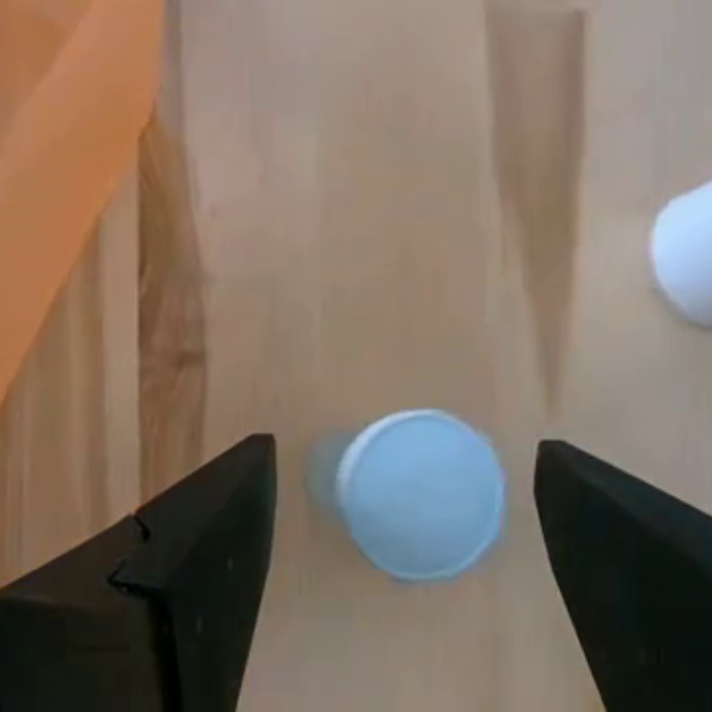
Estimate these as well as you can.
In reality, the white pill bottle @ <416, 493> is 1.1 inches wide.
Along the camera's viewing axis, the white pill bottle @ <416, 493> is 4.1 inches out.
